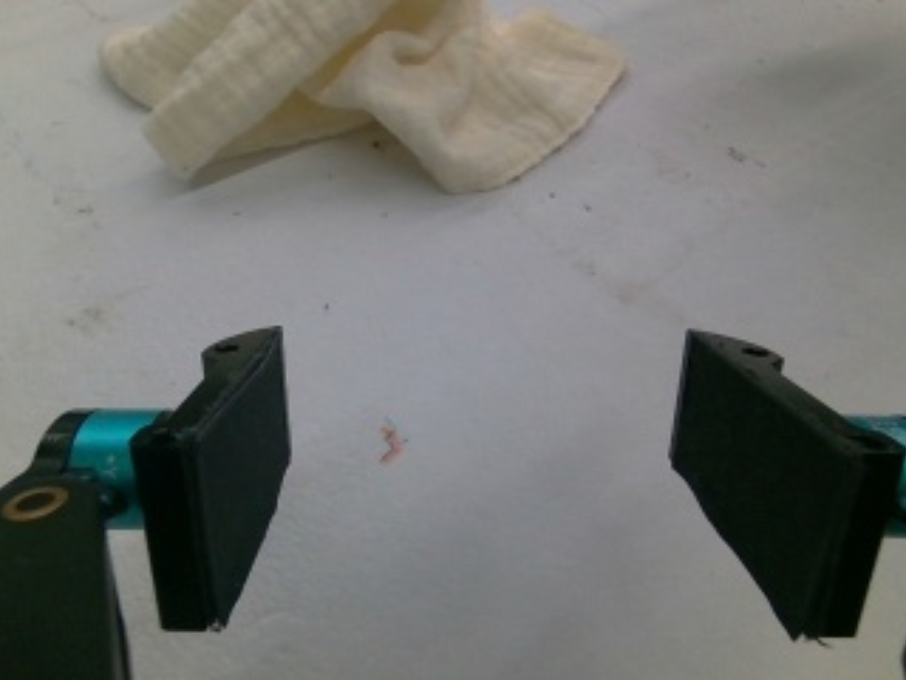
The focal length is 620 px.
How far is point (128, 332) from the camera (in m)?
0.195
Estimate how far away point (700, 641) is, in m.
0.141
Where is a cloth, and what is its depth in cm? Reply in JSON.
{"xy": [256, 75], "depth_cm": 22.3}
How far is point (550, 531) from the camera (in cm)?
15.7
